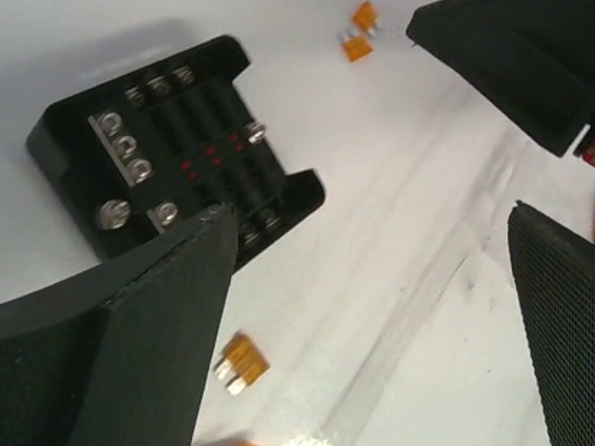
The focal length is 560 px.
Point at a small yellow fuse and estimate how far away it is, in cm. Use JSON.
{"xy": [243, 364], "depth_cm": 23.8}
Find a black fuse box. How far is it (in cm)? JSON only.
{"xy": [162, 142], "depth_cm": 21.8}
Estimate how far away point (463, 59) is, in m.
0.205
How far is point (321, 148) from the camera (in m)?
0.299
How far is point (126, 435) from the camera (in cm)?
8.8
